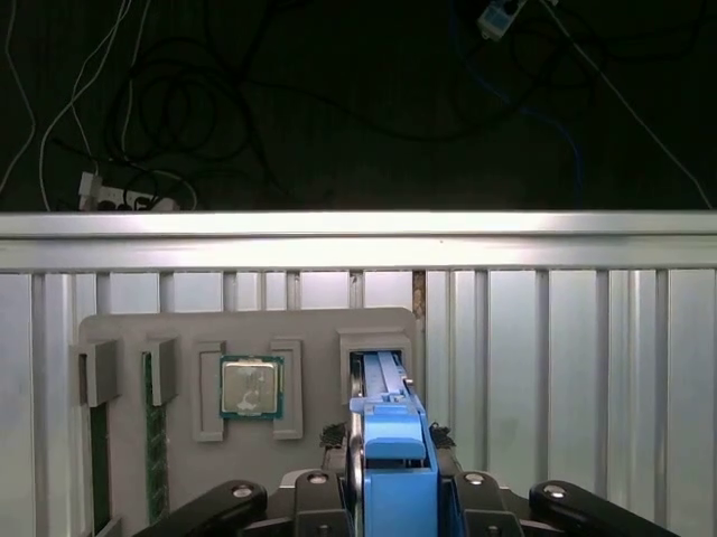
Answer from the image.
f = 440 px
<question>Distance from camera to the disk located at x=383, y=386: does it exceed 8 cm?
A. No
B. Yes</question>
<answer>B</answer>
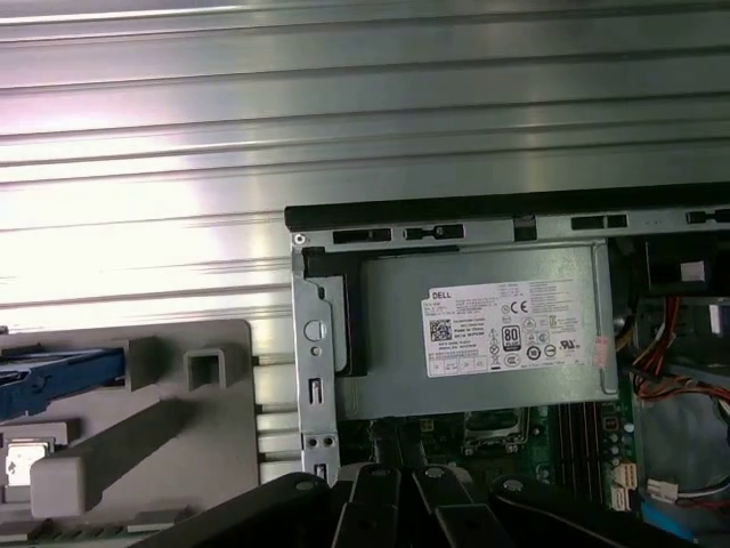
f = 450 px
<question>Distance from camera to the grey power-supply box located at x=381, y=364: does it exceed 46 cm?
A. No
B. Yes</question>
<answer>A</answer>
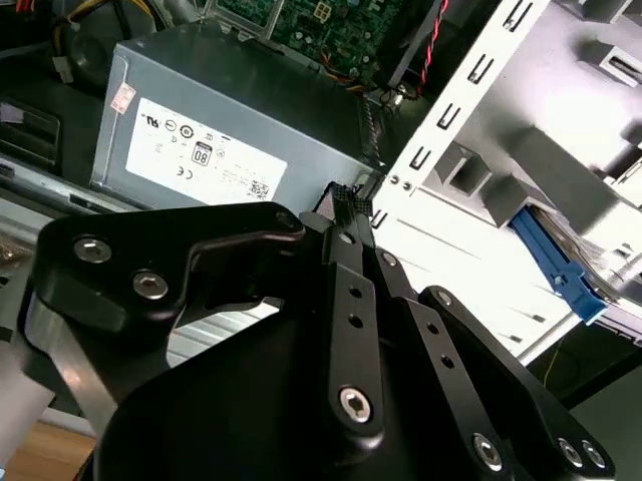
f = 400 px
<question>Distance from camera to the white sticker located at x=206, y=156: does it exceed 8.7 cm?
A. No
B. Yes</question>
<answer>B</answer>
